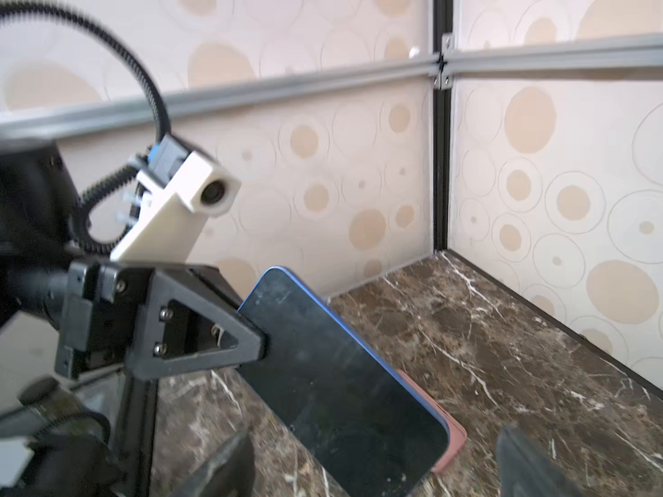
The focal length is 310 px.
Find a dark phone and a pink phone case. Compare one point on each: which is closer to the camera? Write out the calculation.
Dark phone: at (341, 399), depth ~ 17.8 cm
Pink phone case: at (462, 439), depth ~ 43.6 cm
Comparison: 17.8 < 43.6
Closer to the camera: dark phone
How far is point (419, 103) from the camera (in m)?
0.692
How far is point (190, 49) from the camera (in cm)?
47.0
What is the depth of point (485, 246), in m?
0.745
